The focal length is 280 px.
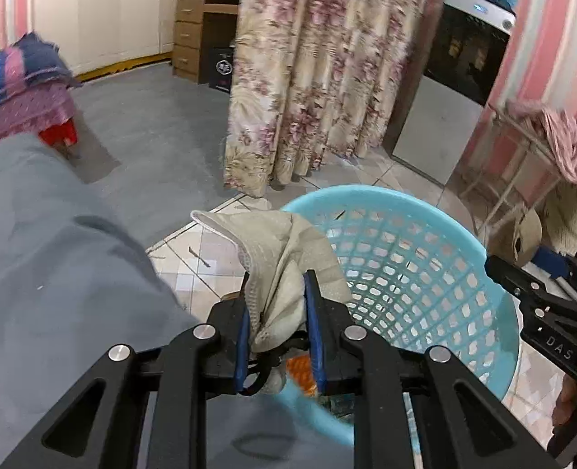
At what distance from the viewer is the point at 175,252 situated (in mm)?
786

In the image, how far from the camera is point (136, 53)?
1.865m

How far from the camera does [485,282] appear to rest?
0.766ft

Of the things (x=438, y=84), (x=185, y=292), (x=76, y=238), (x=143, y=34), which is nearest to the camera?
(x=76, y=238)

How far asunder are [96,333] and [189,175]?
3.192 ft

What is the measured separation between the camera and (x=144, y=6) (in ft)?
5.181

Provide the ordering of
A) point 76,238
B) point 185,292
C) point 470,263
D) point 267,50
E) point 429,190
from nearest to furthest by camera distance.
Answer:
point 76,238 → point 470,263 → point 267,50 → point 185,292 → point 429,190

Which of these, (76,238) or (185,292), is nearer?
(76,238)

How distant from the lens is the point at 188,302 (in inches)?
27.11

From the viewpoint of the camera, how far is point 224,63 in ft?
5.180

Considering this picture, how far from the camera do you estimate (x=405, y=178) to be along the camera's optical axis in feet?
4.293

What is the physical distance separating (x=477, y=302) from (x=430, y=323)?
7.9 centimetres

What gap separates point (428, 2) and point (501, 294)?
5.321 ft

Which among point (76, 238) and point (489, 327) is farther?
point (489, 327)

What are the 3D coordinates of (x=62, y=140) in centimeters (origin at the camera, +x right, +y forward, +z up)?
(-92.2, 81.0, 36.3)

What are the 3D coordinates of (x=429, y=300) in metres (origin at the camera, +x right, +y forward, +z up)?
(0.174, 0.309, -0.084)

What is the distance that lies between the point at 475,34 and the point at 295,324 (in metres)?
1.440

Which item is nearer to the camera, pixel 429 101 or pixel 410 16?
pixel 410 16

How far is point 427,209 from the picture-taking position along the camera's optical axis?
0.275 metres

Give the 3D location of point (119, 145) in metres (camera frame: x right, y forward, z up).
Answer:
(-0.797, 1.094, 0.406)

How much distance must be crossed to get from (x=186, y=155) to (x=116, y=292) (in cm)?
107.2

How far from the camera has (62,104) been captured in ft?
2.279

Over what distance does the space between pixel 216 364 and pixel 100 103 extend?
1.992 meters
